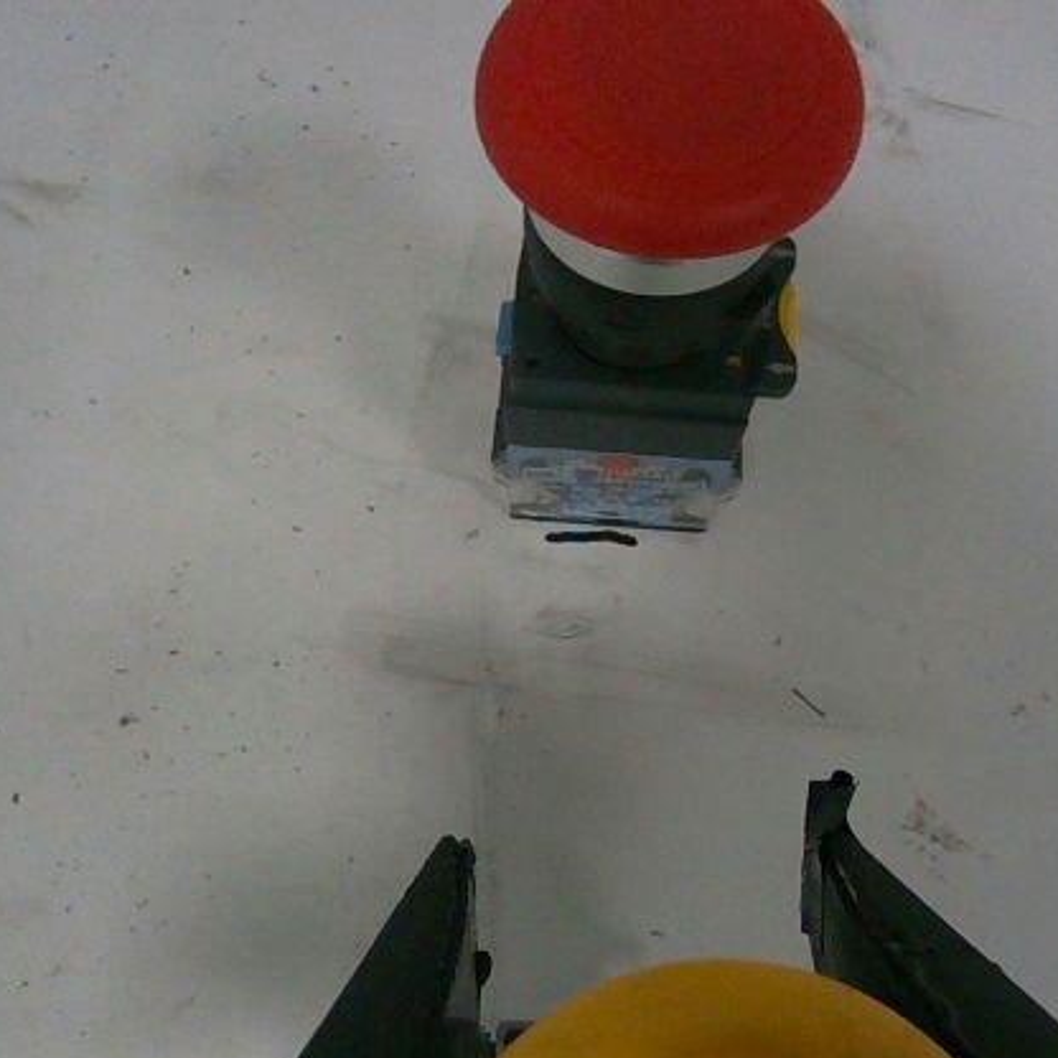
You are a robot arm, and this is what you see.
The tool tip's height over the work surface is 4.6 centimetres.
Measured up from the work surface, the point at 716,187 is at 7.2 centimetres.
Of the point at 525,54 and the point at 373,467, the point at 525,54 is higher.
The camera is 14.8 centimetres above the work surface.
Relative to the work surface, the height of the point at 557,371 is 3.9 centimetres.
